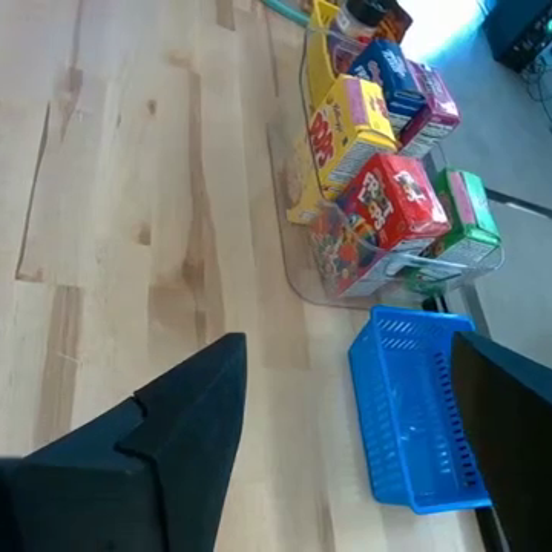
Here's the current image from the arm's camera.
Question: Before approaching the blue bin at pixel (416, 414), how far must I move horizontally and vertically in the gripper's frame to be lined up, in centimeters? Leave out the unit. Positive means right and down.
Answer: (7.9, 21.4)

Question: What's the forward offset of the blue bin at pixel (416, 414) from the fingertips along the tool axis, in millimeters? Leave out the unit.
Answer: 271

